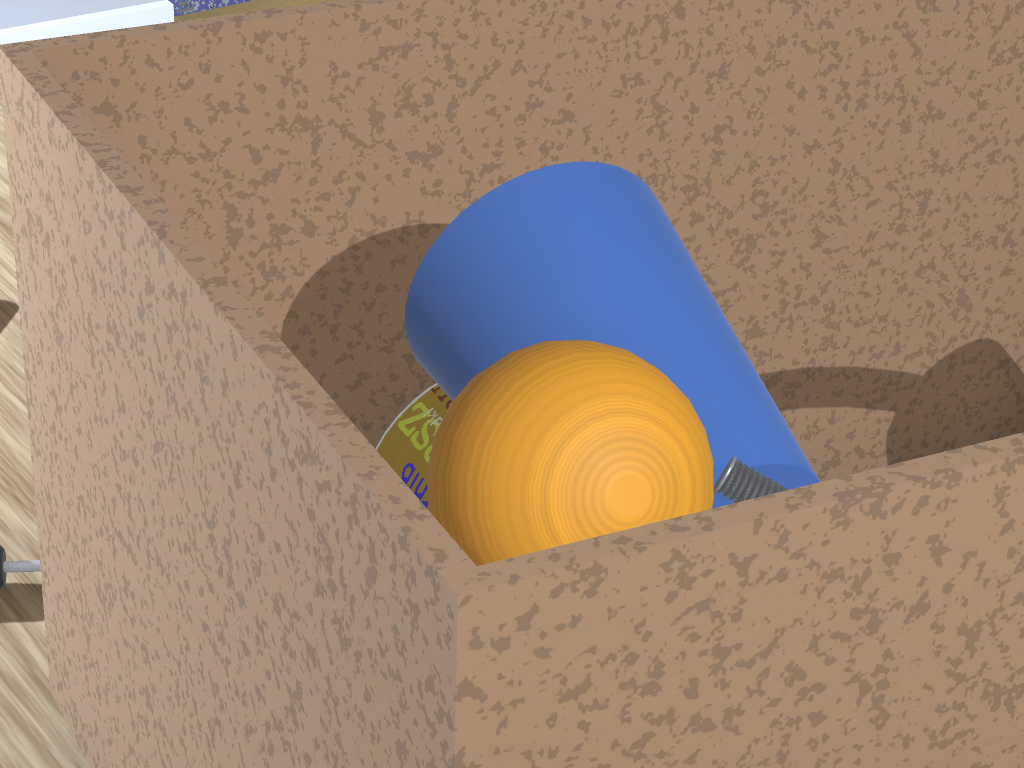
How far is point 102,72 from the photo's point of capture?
0.650 meters

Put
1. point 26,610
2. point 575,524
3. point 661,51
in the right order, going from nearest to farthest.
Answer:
1. point 575,524
2. point 661,51
3. point 26,610

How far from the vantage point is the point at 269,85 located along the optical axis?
675mm

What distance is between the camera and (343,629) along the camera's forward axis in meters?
0.465

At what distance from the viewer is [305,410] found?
18.19 inches

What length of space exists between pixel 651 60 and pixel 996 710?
0.305 metres

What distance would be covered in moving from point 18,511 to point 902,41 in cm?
35.7

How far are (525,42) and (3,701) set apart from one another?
26.8 cm

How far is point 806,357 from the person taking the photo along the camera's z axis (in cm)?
81.8

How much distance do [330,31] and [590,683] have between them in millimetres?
302

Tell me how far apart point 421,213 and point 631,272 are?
127mm

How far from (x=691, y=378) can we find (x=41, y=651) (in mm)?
283

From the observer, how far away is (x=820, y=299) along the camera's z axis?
809 millimetres

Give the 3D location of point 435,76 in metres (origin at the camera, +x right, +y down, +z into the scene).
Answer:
(-0.023, -0.093, 0.699)

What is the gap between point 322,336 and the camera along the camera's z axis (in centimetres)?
72.2

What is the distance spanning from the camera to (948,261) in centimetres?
82.9

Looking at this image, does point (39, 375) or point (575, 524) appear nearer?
point (575, 524)

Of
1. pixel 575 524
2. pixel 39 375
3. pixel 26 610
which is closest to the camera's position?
pixel 575 524

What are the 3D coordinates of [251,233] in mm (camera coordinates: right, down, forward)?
(-78, -45, 694)

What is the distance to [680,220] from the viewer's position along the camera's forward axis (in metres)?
0.766

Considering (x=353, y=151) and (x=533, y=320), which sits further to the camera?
(x=353, y=151)

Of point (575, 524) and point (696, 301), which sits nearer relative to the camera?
point (575, 524)

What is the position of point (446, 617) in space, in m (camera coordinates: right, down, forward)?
(-0.012, 0.042, 0.412)
